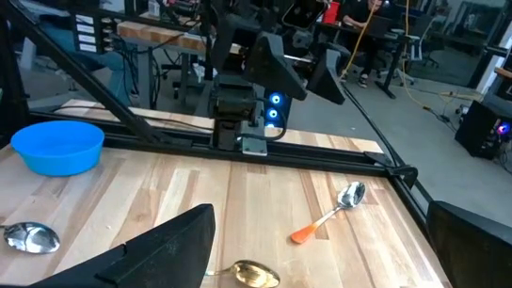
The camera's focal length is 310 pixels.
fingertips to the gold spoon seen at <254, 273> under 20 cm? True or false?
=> false
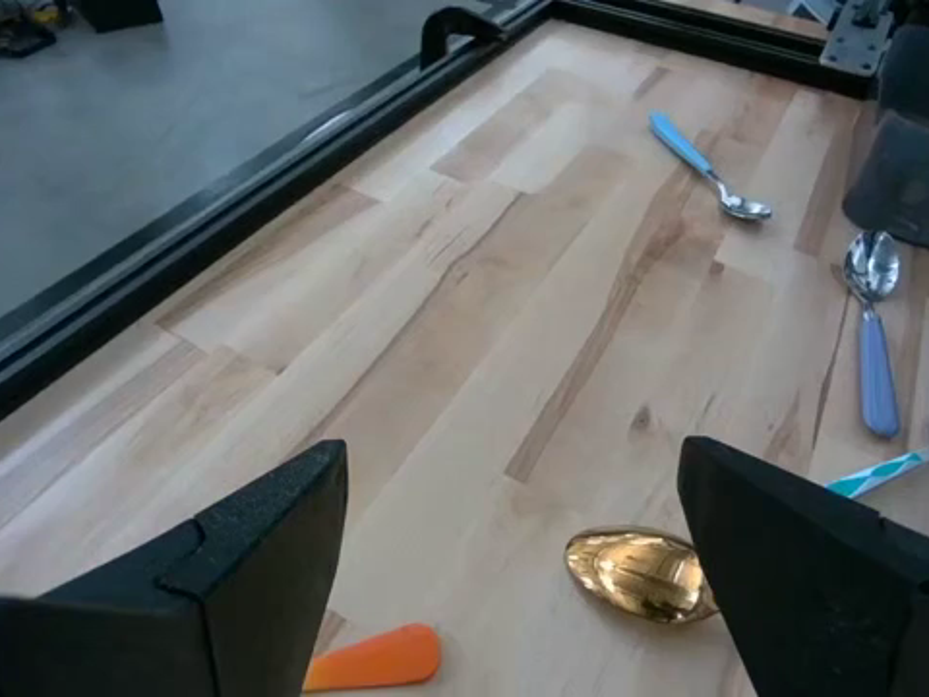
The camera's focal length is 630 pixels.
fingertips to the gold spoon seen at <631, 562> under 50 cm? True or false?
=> true
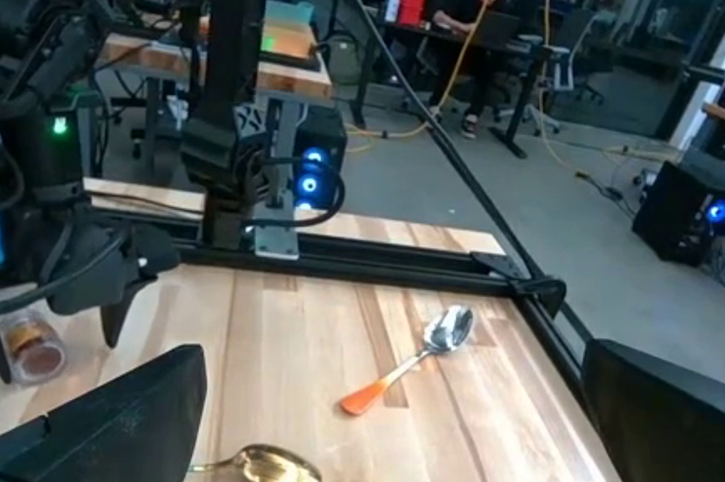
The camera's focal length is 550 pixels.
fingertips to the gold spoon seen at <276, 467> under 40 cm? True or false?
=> true
